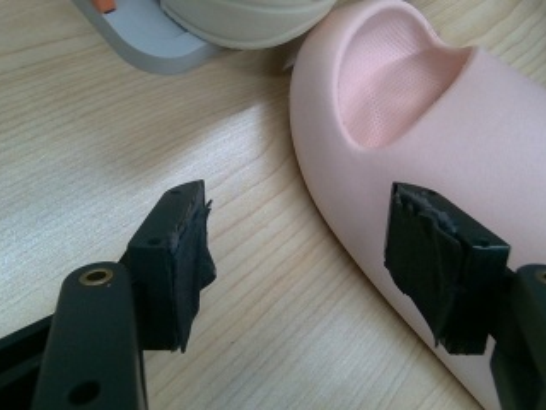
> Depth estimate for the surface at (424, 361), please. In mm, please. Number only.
176
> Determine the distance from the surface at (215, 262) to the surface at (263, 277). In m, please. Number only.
0.021
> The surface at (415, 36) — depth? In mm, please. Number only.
184
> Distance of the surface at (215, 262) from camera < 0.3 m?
yep
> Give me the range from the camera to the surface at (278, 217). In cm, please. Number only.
16.6
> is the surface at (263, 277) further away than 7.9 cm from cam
yep
